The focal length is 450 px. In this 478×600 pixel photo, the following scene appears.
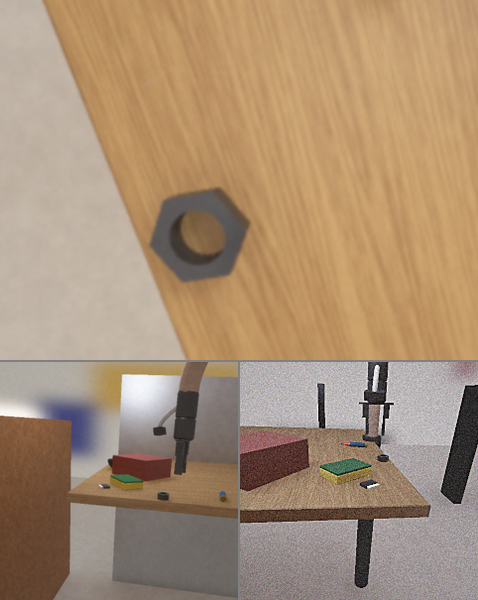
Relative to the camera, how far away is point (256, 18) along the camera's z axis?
0.177 meters

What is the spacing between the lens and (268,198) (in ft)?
0.598

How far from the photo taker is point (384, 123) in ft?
0.570

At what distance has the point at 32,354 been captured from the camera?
1.256 metres

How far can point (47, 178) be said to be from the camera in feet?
3.950
